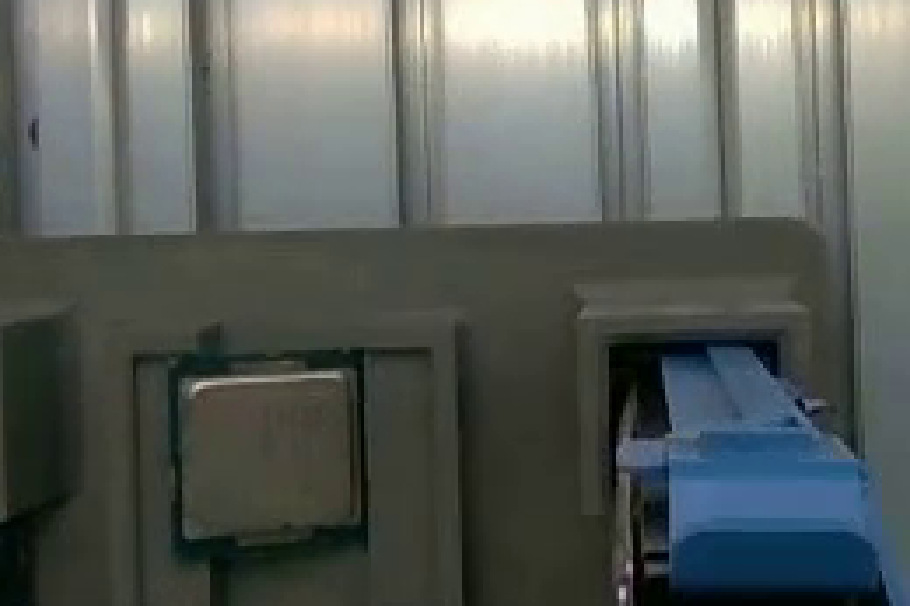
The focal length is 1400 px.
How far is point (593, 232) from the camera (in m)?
0.266
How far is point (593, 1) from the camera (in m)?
0.277
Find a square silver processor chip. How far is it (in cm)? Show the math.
Location: (264, 432)
Edge pixels: (180, 453), (355, 453)
Apparent size = 355 - 180 = 175 px
Real size ≈ 3.1 cm
Distance = focal length * real size / apparent size = 1400 * 3.1 / 175 = 24.8 cm
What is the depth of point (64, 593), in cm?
26.5
